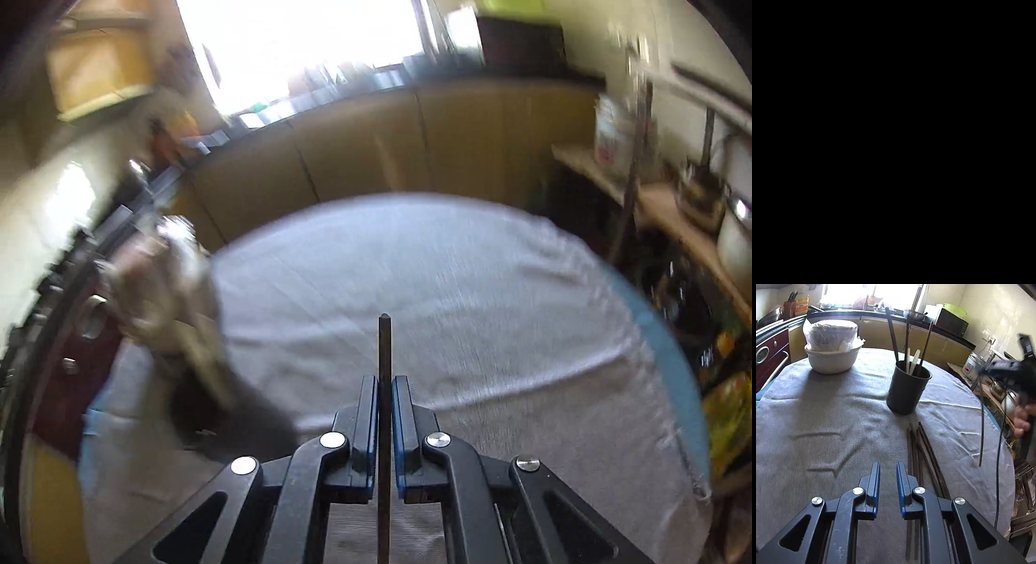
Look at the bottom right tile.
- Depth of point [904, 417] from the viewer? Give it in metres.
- approx. 0.301m
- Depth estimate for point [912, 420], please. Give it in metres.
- approx. 0.303m
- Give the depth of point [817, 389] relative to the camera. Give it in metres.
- approx. 0.289m
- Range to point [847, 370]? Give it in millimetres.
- approx. 374mm
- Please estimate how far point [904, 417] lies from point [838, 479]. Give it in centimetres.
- approx. 19.2cm
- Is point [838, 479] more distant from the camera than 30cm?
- no
